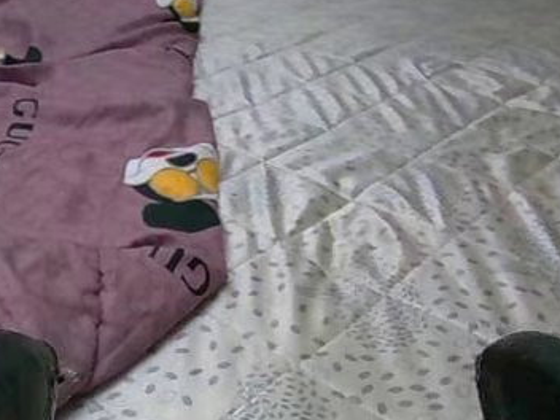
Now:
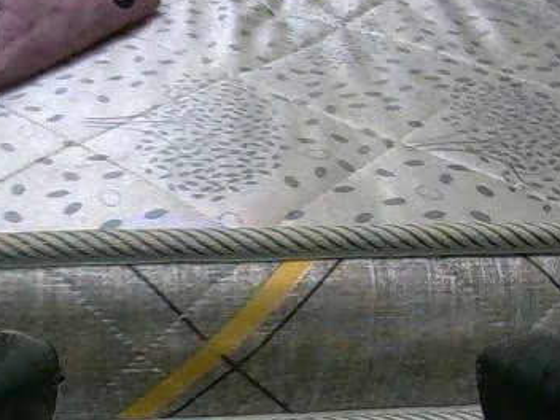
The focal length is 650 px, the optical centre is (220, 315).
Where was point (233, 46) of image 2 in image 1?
[293, 328]
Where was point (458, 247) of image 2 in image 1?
out of view
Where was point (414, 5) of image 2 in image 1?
[448, 267]
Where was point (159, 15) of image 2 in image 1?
[227, 285]
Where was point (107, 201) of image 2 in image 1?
out of view
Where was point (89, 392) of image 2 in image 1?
out of view
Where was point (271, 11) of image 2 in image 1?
[322, 272]
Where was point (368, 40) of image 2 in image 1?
[410, 314]
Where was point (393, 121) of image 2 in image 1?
out of view
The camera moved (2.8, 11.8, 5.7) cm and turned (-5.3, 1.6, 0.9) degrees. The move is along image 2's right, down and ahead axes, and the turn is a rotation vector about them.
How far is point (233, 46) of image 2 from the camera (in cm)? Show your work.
In image 1: (293, 328)
Lens distortion: small
With the camera's turn undone = (293, 328) rotated by (5.3, -1.6, -0.9) degrees = (275, 267)
Shift in y = 267 - 46 = 221 px
Pixels from centre = 267 - 315 = -48 px
Depth = (focal length · move down - pixels from centre · move ahead) / shift = (650 · 11.8 - (-48) · 5.7) / 221 = (7670 - (-273.6)) / 221 = 7943.6 / 221 = 35.9 cm
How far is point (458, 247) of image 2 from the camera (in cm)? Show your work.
In image 1: out of view, so can't triangulate
Depth ≈ 24.1 cm
